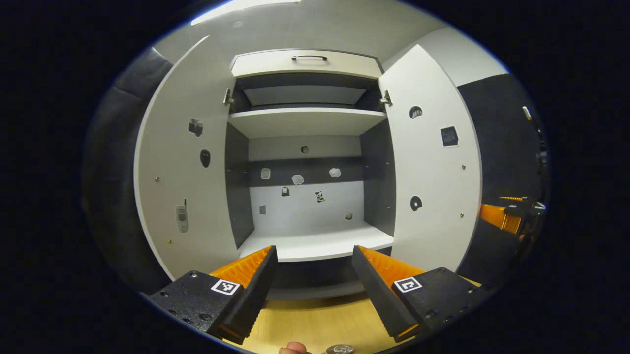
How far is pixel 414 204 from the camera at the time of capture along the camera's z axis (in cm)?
33.0

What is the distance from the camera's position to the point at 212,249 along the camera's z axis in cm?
24.1

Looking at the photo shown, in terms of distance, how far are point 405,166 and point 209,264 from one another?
51.6 cm

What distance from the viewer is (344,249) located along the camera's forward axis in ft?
1.36

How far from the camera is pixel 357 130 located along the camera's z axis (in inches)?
22.75

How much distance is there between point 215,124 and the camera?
29.4 cm

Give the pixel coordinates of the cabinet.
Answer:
(315, 243)

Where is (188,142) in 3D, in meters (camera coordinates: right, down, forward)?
(-0.213, -0.072, 0.197)

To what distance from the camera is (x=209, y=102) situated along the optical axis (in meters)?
0.24

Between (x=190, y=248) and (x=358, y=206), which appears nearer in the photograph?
(x=190, y=248)

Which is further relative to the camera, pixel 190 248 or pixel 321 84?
pixel 321 84

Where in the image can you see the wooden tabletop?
(315,324)

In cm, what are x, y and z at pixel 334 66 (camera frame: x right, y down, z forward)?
(6.3, -40.3, 37.1)

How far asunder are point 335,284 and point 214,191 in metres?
0.49

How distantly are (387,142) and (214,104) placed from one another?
1.625 ft

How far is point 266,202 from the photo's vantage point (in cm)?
63.1

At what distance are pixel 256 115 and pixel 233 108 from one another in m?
0.09

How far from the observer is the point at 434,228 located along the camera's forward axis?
0.25 m

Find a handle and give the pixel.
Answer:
(308, 58)

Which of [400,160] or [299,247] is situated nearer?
[400,160]
